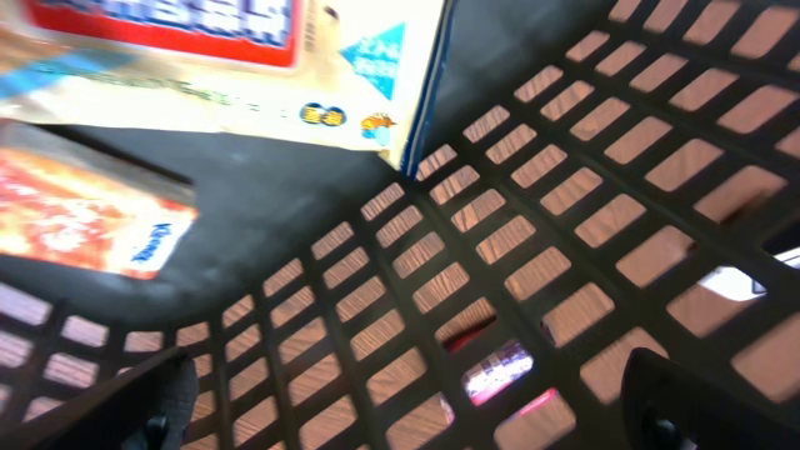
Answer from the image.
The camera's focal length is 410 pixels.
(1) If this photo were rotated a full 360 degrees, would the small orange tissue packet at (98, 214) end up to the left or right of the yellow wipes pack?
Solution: Left.
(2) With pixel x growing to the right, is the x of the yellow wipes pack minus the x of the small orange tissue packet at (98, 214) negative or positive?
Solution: Positive.
